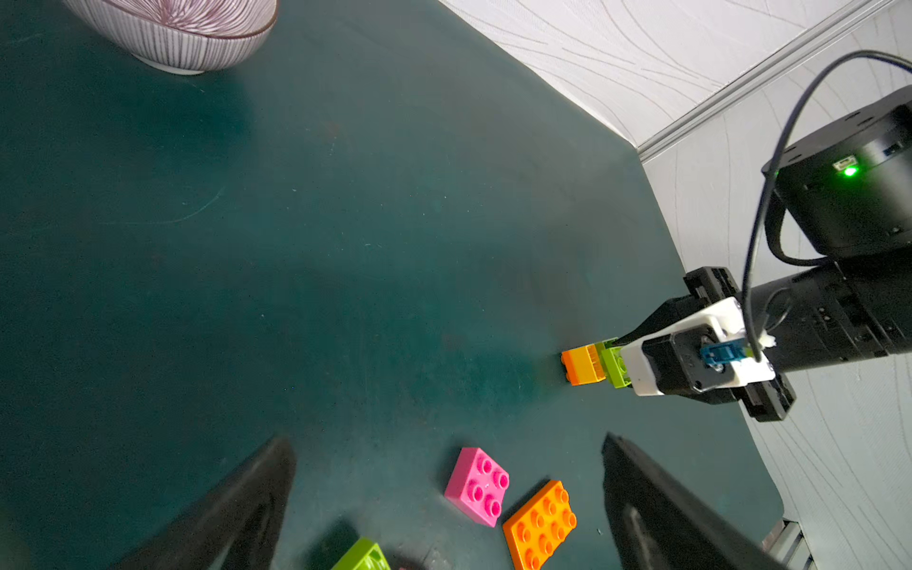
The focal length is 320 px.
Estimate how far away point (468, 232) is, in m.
0.305
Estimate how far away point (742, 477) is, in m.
0.455
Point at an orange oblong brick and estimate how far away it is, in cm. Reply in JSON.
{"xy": [536, 529], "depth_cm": 22.4}
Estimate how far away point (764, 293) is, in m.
0.205
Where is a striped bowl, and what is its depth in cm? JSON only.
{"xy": [188, 36], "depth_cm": 16.1}
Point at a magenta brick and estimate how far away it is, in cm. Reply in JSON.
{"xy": [479, 479], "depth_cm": 20.4}
